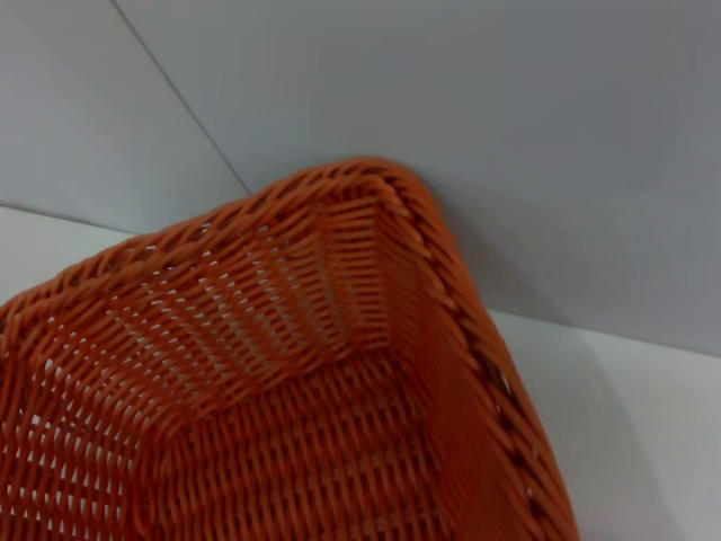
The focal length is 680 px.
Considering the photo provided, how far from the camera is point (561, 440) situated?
299mm

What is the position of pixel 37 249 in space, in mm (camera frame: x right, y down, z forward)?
(-231, -16, 482)

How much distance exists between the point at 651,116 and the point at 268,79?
12.7cm

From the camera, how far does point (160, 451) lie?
0.359 metres

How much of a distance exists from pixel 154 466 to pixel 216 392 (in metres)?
0.048

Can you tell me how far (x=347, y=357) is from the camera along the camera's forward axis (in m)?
0.353

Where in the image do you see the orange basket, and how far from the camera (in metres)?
(283, 373), 0.357 metres

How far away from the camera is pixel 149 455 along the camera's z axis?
0.356 m

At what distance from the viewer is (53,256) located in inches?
18.55

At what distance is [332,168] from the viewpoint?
26.5 cm

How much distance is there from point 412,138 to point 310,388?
16.1 centimetres

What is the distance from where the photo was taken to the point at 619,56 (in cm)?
17.6

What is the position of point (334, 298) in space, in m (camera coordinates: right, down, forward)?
(-0.016, 0.012, 0.325)

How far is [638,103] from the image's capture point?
0.187m
